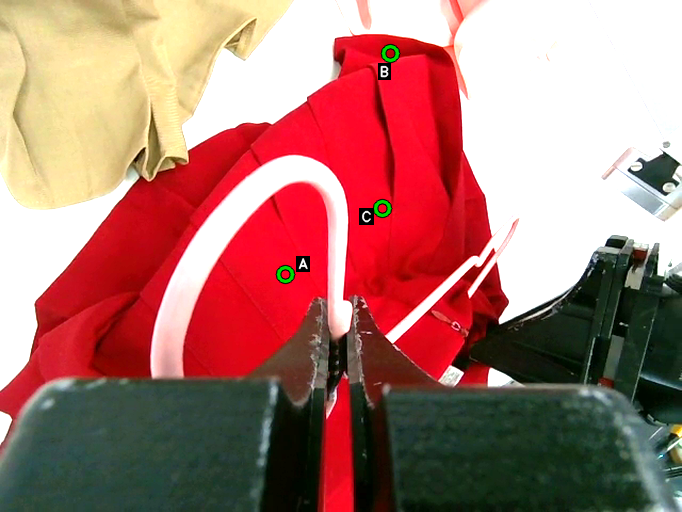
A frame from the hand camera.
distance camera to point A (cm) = 28.7
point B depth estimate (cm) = 36.0
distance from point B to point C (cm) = 14.7
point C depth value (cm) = 31.8
